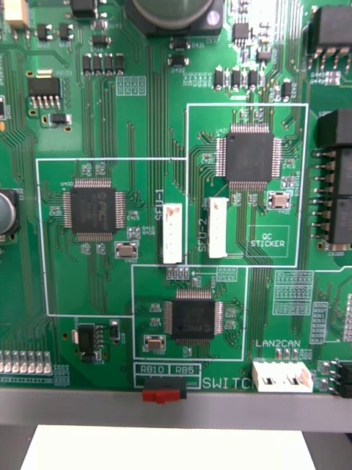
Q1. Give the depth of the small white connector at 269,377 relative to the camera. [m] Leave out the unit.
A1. 0.066

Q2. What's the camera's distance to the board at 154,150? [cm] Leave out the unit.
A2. 6.2

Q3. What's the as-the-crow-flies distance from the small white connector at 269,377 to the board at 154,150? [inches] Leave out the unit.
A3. 2.3

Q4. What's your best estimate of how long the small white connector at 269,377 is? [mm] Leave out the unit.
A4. 13

